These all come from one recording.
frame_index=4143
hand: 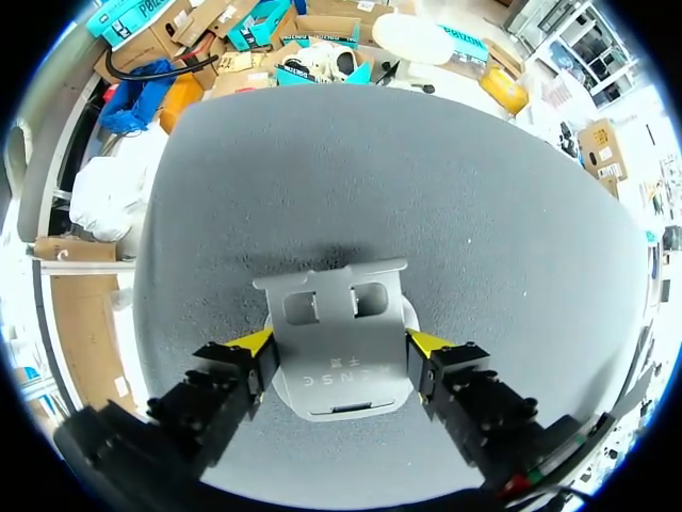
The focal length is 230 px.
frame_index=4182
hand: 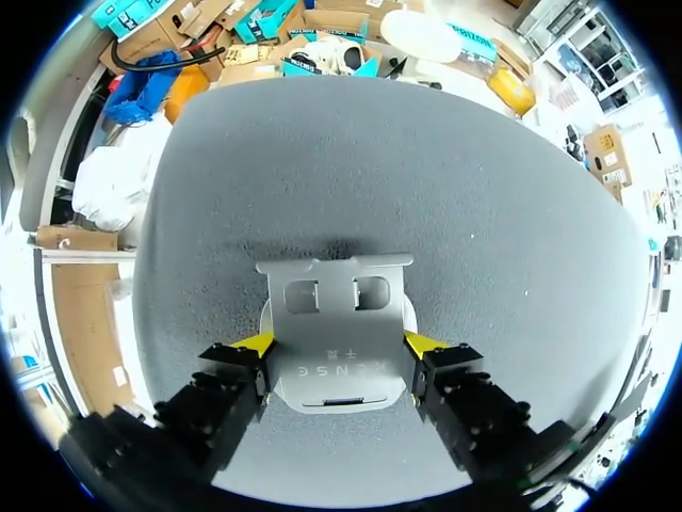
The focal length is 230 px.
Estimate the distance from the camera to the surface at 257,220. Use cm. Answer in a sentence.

The photo places the surface at 257,220 at a depth of 10.9cm.

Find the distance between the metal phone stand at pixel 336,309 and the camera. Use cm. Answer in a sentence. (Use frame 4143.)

The z-distance from the camera to the metal phone stand at pixel 336,309 is 9.3cm.

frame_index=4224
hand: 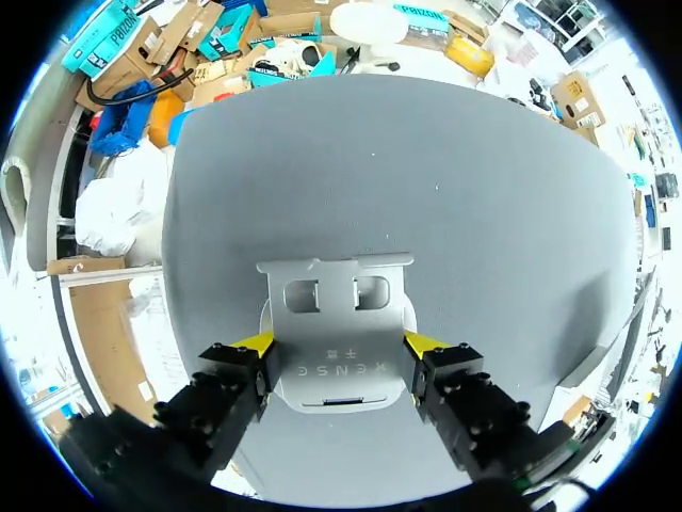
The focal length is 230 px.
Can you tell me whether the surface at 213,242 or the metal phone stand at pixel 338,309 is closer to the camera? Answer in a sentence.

Measured from the camera, the closer of the surface at 213,242 and the metal phone stand at pixel 338,309 is the metal phone stand at pixel 338,309.

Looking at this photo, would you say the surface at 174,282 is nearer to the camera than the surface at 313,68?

Yes.

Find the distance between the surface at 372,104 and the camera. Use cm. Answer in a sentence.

From the lens, the surface at 372,104 is about 18.3cm away.

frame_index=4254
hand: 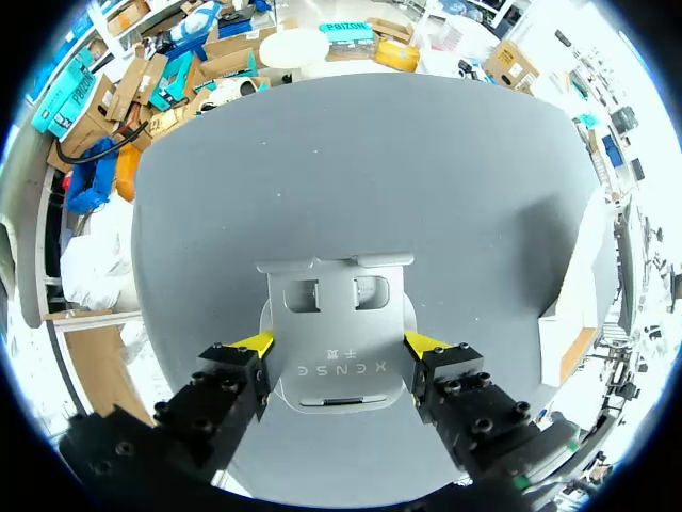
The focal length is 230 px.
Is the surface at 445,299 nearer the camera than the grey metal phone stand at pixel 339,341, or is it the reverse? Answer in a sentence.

Of the grey metal phone stand at pixel 339,341 and the surface at 445,299, the one nearer the lens is the grey metal phone stand at pixel 339,341.

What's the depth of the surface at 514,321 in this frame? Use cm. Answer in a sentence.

From the lens, the surface at 514,321 is about 23.3cm away.

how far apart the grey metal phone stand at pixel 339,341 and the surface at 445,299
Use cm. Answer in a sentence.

The actual distance between the grey metal phone stand at pixel 339,341 and the surface at 445,299 is close to 18.1cm.

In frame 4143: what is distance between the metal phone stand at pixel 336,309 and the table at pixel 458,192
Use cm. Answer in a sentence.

The distance from the metal phone stand at pixel 336,309 to the table at pixel 458,192 is 9.5cm.

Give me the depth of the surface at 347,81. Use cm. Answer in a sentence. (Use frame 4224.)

The depth of the surface at 347,81 is 18.3cm.

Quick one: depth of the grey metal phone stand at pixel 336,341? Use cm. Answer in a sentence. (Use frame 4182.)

The camera sees the grey metal phone stand at pixel 336,341 at a depth of 9.3cm.

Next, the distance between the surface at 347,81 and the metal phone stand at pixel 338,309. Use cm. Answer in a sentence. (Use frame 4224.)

The distance of the surface at 347,81 from the metal phone stand at pixel 338,309 is about 21.7cm.

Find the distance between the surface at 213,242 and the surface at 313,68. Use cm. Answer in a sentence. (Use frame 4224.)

Measured point to point, the surface at 213,242 and the surface at 313,68 are 93.1cm apart.

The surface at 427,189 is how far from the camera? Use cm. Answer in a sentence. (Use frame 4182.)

The surface at 427,189 is at a depth of 11.3cm.

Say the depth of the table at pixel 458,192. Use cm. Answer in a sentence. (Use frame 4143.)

The table at pixel 458,192 has a depth from the camera of 11.7cm.

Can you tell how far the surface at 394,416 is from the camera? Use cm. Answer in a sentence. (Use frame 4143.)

From the lens, the surface at 394,416 is about 10.7cm away.

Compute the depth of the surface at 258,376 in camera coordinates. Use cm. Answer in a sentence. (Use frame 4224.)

The z-distance from the camera to the surface at 258,376 is 7.5cm.

